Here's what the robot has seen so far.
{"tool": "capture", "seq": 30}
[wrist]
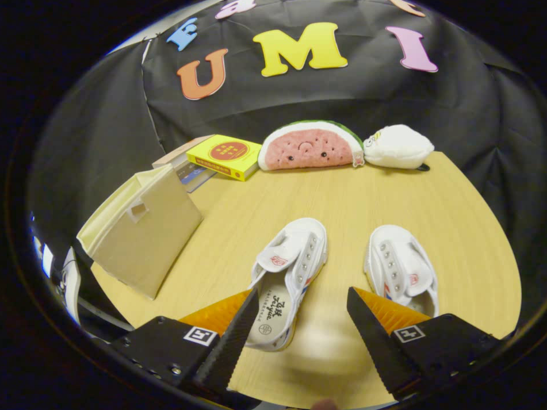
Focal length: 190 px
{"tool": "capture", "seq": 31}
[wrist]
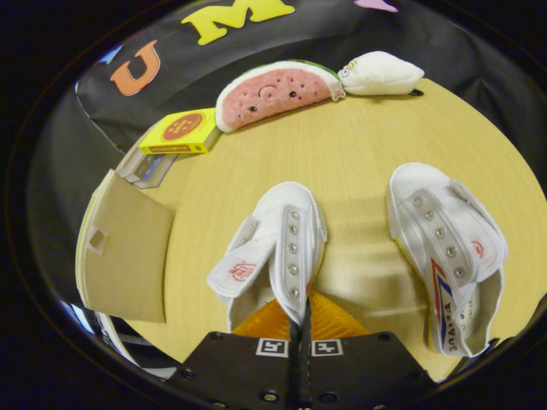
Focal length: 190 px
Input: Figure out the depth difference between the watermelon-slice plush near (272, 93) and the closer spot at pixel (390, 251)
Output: 162 millimeters
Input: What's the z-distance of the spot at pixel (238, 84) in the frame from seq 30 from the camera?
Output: 644 millimeters
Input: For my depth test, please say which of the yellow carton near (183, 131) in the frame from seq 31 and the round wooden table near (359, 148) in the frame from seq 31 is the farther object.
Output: the yellow carton
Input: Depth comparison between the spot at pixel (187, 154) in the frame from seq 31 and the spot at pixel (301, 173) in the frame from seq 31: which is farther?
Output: the spot at pixel (187, 154) in the frame from seq 31
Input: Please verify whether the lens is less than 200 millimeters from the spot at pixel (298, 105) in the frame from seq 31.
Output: no
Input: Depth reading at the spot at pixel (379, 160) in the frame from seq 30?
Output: 416 millimeters
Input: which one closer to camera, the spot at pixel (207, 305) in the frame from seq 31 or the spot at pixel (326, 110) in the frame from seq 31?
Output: the spot at pixel (207, 305) in the frame from seq 31
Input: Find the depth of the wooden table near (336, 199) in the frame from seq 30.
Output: 386 millimeters
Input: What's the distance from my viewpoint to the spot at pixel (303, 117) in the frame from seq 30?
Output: 669 millimeters
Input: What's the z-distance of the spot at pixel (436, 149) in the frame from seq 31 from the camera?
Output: 187 millimeters
